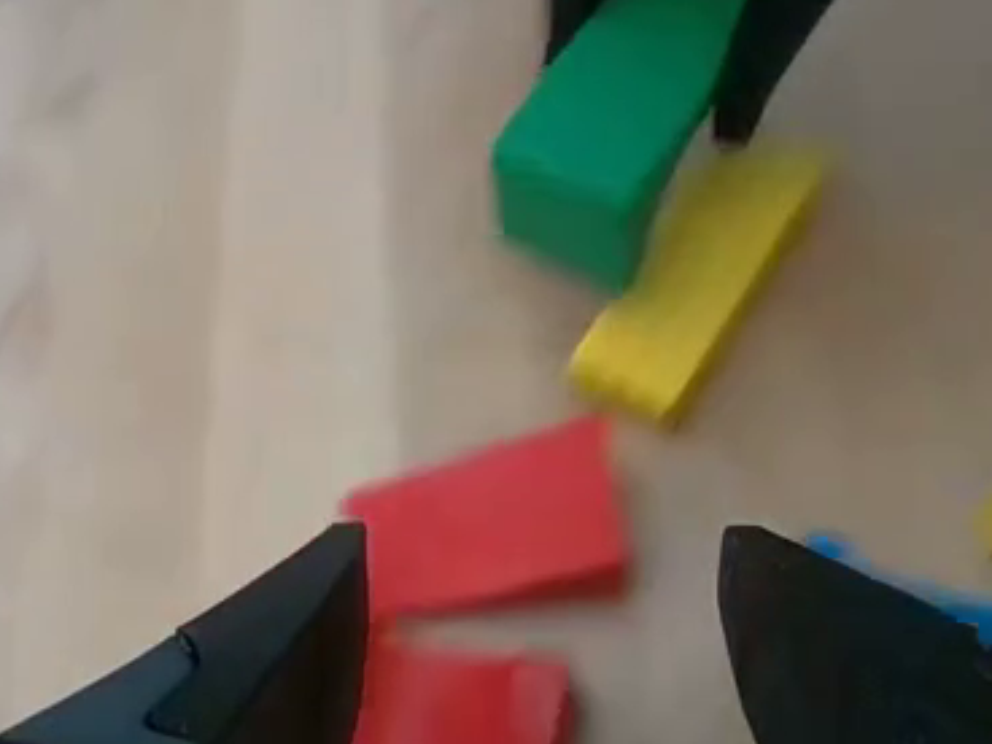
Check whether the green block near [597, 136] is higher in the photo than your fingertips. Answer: Yes.
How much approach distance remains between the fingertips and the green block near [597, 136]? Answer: It's 73 mm.
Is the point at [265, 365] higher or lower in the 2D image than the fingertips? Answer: The point at [265, 365] is higher in the 2D image.
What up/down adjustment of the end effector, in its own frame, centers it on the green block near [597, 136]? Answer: It's 51 mm up in the gripper's frame.
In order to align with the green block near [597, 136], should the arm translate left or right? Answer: right
